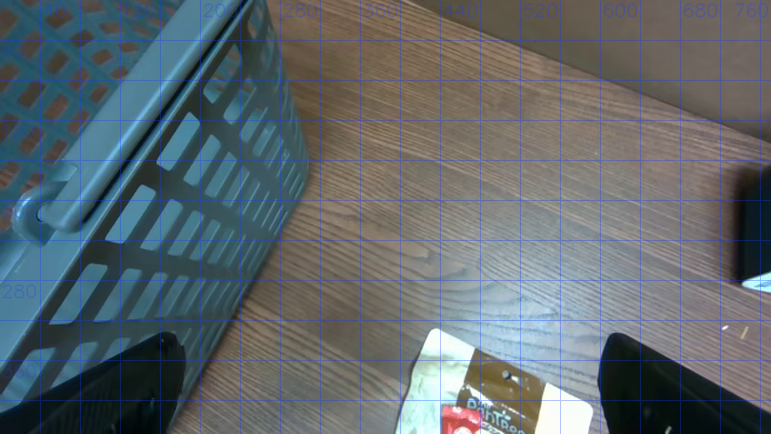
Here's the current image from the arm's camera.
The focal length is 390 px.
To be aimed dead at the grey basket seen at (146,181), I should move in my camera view up.
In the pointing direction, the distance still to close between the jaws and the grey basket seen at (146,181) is 3.4 in.
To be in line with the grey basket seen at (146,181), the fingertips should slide 4.1 in left.
